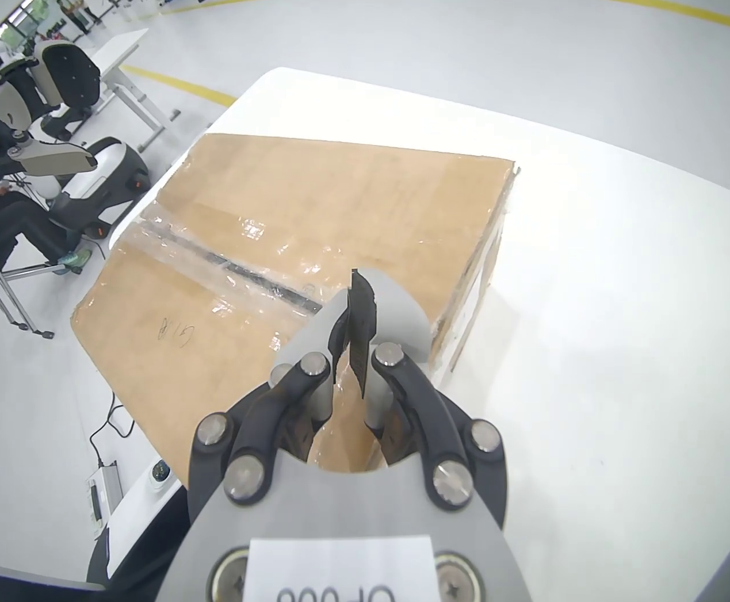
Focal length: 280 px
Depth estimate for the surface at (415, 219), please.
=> Estimated at 15.8 centimeters.
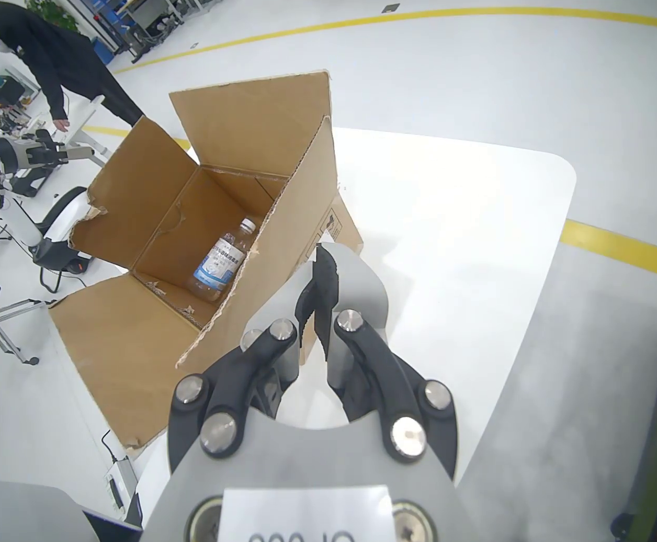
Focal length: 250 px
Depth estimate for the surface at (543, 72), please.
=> Estimated at 121.5 centimeters.
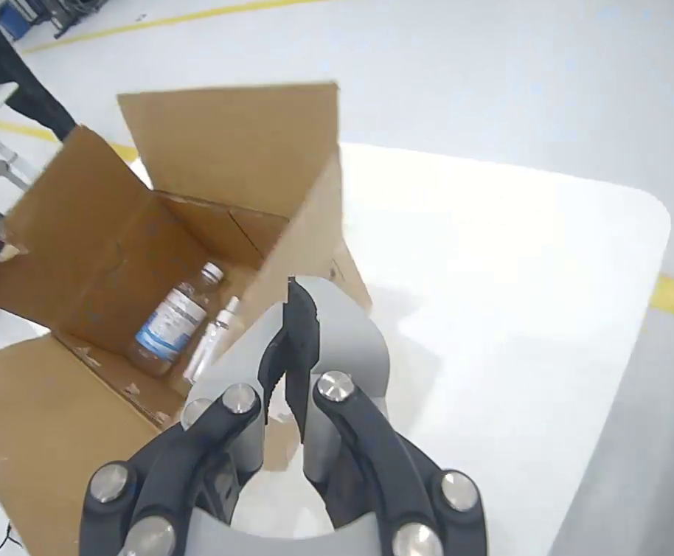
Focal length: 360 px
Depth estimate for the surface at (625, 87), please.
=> Estimated at 137.9 centimeters.
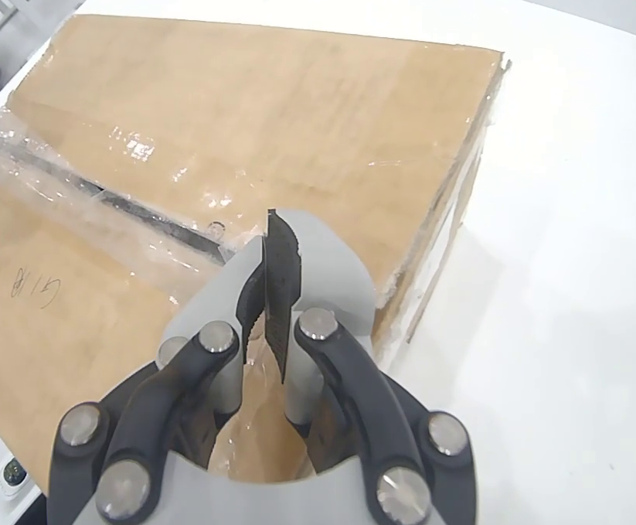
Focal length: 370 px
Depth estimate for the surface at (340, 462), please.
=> Estimated at 7.7 centimeters.
